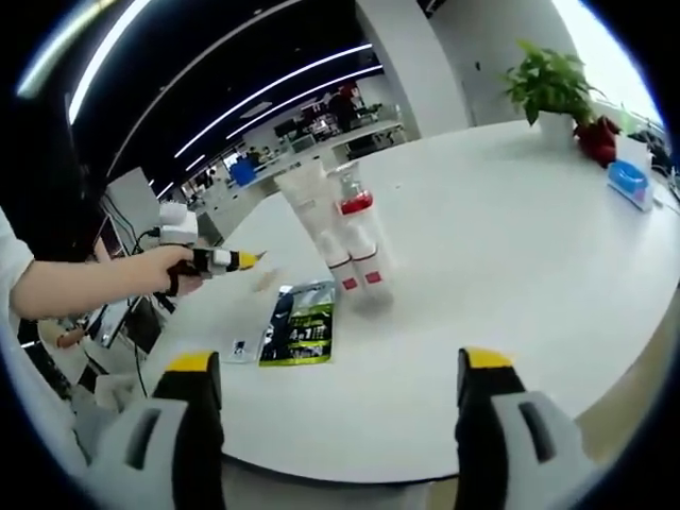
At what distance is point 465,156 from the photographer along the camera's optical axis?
57.4 centimetres

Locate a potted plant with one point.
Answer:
(550, 77)

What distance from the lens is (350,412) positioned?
177 millimetres

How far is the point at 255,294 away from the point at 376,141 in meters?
3.225

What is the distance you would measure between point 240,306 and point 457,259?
1.307ft

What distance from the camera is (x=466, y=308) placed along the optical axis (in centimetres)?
21.6

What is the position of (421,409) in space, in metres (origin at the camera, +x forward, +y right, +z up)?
(0.153, 0.074, -0.139)

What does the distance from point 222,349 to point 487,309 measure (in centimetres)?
39.9

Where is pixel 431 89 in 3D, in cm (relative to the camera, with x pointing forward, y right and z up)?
(189.1, 108.6, 190.4)

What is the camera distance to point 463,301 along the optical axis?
0.225 meters

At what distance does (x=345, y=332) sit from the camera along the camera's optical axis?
10.48 inches

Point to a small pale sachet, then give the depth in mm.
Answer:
(236, 349), 314 mm

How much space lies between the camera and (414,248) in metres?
0.340

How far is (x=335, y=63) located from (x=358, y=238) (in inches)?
224.51

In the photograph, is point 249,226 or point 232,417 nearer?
point 232,417

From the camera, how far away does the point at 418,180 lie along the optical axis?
556mm

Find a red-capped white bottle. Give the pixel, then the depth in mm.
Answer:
(361, 239), 229 mm

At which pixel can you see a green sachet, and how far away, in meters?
(301, 324), 0.302 meters

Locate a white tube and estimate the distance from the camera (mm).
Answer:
(308, 207), 260 mm

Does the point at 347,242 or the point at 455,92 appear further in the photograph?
the point at 455,92

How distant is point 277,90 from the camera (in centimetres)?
412.8

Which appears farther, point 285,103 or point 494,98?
point 285,103
